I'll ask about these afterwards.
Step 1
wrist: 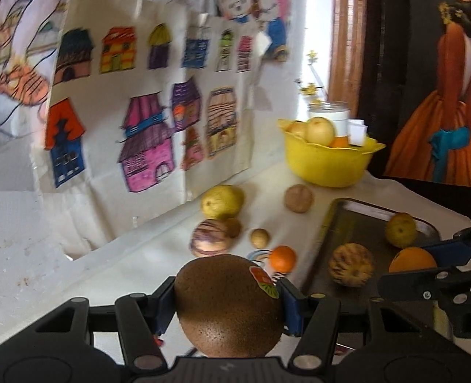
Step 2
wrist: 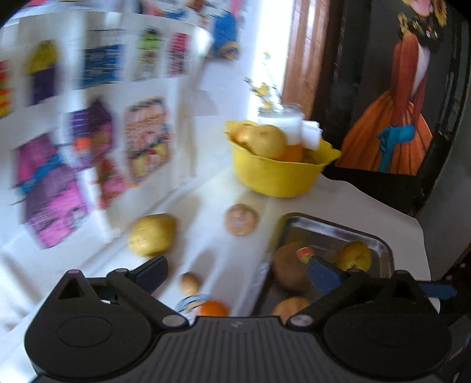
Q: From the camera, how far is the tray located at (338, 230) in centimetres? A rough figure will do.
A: About 33 centimetres
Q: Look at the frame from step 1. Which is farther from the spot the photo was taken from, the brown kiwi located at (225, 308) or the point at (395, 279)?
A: The point at (395, 279)
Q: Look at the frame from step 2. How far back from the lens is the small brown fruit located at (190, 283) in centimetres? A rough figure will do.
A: About 23 centimetres
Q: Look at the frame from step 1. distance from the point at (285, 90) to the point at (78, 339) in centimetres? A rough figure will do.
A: About 58 centimetres
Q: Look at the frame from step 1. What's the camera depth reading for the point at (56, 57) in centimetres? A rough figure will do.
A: About 17 centimetres
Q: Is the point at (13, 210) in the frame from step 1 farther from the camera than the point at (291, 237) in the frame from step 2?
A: Nope
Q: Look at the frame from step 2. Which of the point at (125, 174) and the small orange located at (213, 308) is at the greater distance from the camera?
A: The point at (125, 174)
